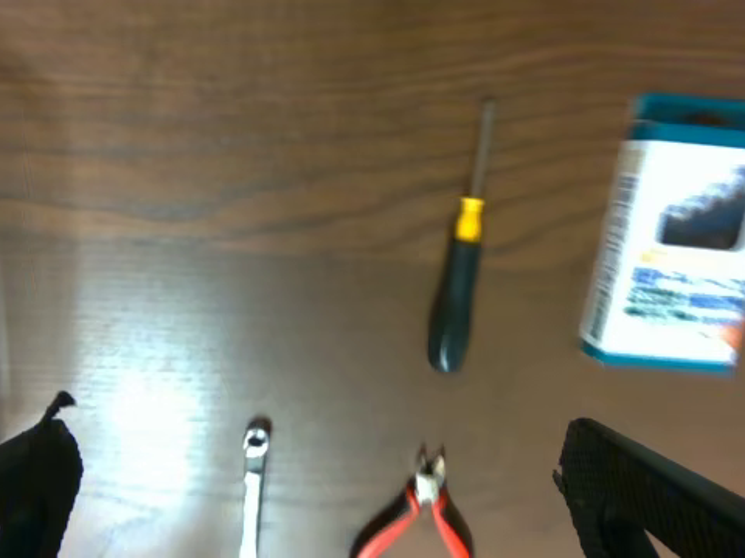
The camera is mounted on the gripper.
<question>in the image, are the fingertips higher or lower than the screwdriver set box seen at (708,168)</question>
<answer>lower</answer>
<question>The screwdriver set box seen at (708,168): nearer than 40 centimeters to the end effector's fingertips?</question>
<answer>yep</answer>
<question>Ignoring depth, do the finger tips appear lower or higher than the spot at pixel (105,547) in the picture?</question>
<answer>higher</answer>
